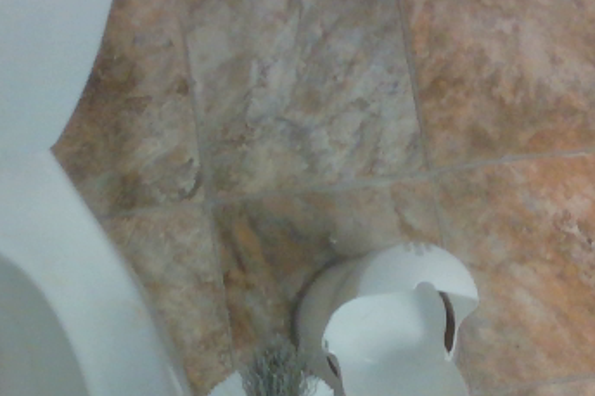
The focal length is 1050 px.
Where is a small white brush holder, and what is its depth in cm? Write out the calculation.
Location: (377, 320)
Endpoints: (301, 348), (453, 356)
Apparent span = √((453 - 301)² + (356 - 348)²) = 152 px
Real span ≈ 12.8 cm
Depth = focal length × real span / apparent span = 1050 × 12.8 / 152 = 88.4 cm
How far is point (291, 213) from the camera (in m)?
0.94
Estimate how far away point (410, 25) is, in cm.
96.4
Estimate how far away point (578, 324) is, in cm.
91.0
